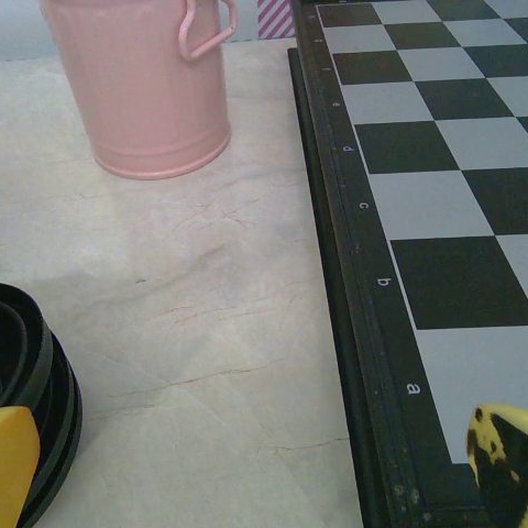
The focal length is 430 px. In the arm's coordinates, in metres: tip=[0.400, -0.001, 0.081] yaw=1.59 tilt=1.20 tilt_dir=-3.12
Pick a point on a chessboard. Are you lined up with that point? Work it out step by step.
Chessboard: pixel (449, 112)
Going straight down, the gripper lands at: (257, 508)
Offset right in the picture ≈ 0.102 m
Offset up in the picture ≈ 0.167 m
Picture right, in the arm's axes = (cos(yaw), sin(yaw)) = (cos(1.59), sin(1.59)) = (-0.019, 1.000)
Picture up, in the arm's axes = (-sin(yaw), cos(yaw)) = (-1.000, -0.019)
Move = offset right × picture right + offset up × picture up = 0.102 × (-0.019, 1.000) + 0.167 × (-1.000, -0.019) = (-0.169, 0.099) m
New position = tip + move = (0.400, -0.001) + (-0.169, 0.099) = (0.231, 0.098) m
Length of the move = √((-0.169)² + 0.099²) = 0.196 m
Lined up (within 0.02 m)? 0.196 ≥ 0.02, so no
